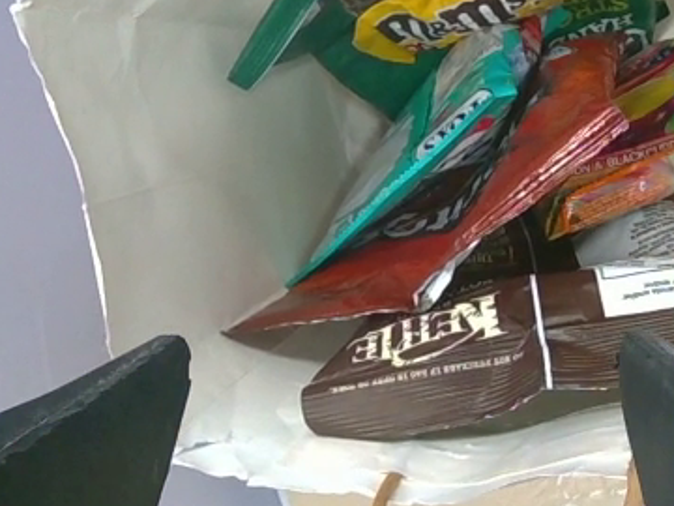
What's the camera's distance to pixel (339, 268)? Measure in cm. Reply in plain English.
In this image, the depth of pixel (339, 268) is roughly 32.2 centimetres.
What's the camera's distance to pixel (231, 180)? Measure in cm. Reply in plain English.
In this image, the depth of pixel (231, 180) is roughly 31.0 centimetres.
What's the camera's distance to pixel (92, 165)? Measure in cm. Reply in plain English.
In this image, the depth of pixel (92, 165) is roughly 24.2 centimetres.
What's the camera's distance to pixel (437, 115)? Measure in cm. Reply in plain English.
In this image, the depth of pixel (437, 115) is roughly 33.0 centimetres.
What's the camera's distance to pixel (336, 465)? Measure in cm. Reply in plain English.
In this image, the depth of pixel (336, 465) is roughly 22.6 centimetres.
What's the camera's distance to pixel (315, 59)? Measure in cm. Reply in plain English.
In this image, the depth of pixel (315, 59) is roughly 40.5 centimetres.
